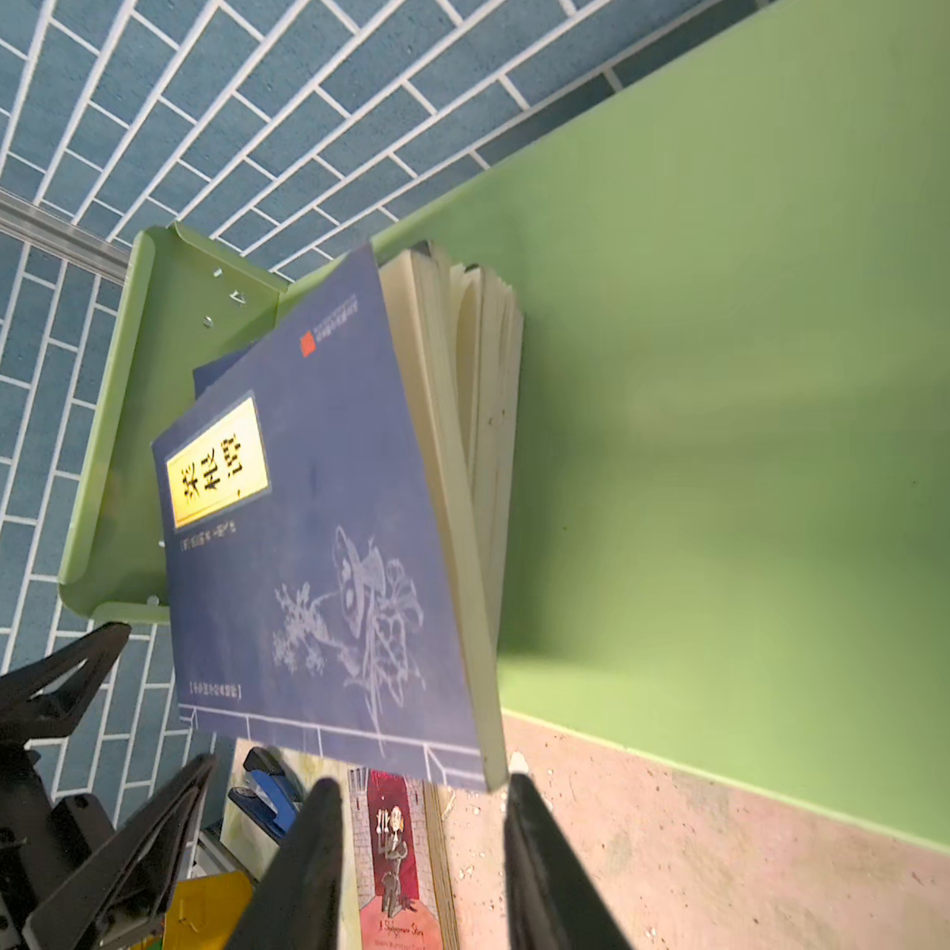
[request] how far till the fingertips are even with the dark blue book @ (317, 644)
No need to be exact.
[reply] 0.07 m
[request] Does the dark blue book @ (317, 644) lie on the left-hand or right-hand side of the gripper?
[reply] left
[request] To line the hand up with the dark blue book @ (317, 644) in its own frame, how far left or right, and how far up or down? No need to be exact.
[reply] 0.03 m left, then 0.03 m down
